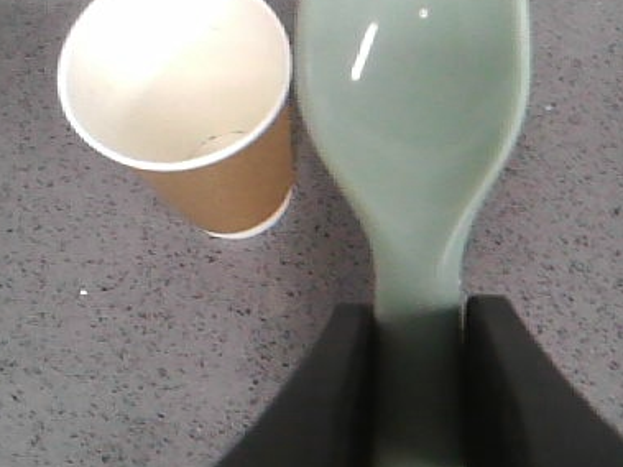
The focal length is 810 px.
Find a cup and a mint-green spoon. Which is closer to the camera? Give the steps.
Cup: pixel (175, 61), depth ≈ 35.8 cm
Mint-green spoon: pixel (411, 13), depth ≈ 14.8 cm
Comparison: 14.8 < 35.8
Closer to the camera: mint-green spoon
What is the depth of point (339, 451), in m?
0.08
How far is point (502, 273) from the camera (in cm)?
41.0
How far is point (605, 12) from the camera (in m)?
0.48
